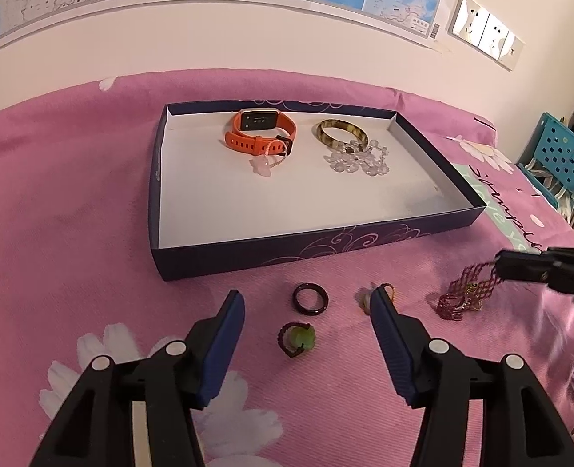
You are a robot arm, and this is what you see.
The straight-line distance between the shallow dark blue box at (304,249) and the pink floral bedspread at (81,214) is 0.177 meters.
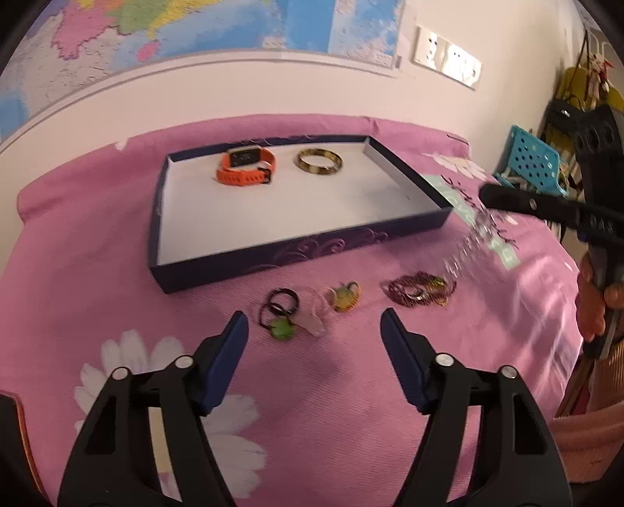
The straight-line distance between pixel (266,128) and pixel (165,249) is 0.251 meters.
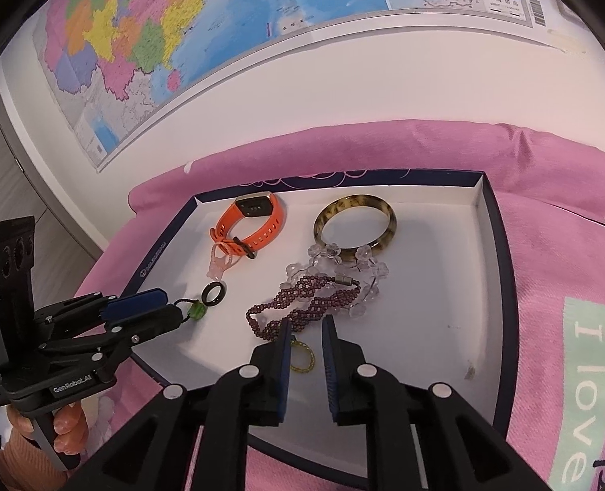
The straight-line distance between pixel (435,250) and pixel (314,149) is 0.166 meters.
